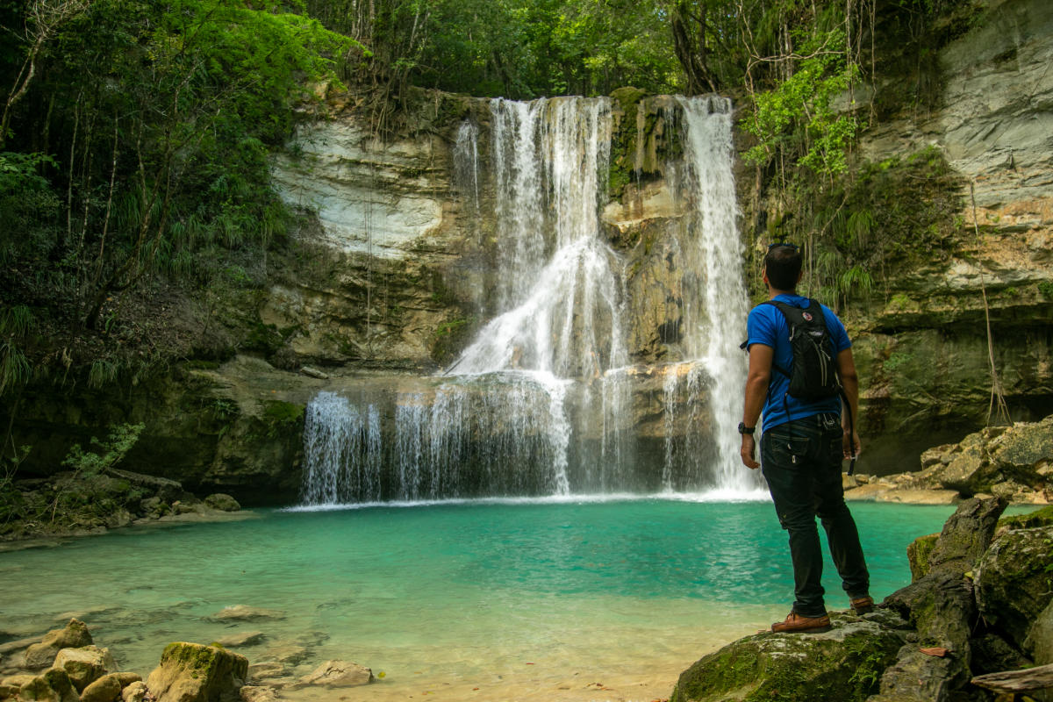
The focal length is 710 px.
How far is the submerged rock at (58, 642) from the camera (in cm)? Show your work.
Edge pixels: (24, 661), (88, 629)
Real size ≈ 36.7 cm
Size in the image = √((88 − 24)² + (661 − 629)²) = 72 px
Distance from the camera = focal length × real size / size in the image = 710 × 36.7 / 72 = 361.9 cm
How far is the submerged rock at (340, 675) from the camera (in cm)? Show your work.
Edge pixels: (299, 678), (373, 678)
Real size ≈ 35.4 cm
Size in the image = 373 − 299 = 74 px
Distance from the camera = focal length × real size / size in the image = 710 × 35.4 / 74 = 339.6 cm
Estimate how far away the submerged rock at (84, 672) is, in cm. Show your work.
Edge pixels: (68, 675), (107, 648)
Real size ≈ 21.1 cm
Size in the image = √((107 − 68)² + (675 − 648)²) = 47 px
Distance from the camera = focal length × real size / size in the image = 710 × 21.1 / 47 = 318.7 cm
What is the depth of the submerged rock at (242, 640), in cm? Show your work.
Edge pixels: (211, 643), (265, 636)
Real size ≈ 31.5 cm
Size in the image = √((265 − 211)² + (643 − 636)²) = 54 px
Distance from the camera = focal length × real size / size in the image = 710 × 31.5 / 54 = 414.2 cm
